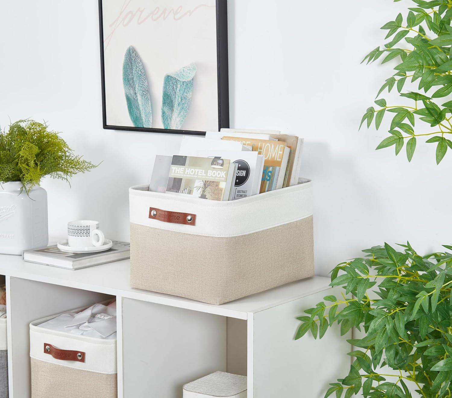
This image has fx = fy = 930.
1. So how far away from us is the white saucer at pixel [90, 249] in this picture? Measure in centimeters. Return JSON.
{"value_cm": 244.9}
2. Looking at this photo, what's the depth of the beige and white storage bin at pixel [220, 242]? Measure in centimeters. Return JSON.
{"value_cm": 200.5}
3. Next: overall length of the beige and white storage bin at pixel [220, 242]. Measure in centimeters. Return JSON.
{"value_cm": 40.5}
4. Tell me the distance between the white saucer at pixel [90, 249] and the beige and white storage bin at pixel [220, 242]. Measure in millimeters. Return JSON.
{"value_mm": 564}
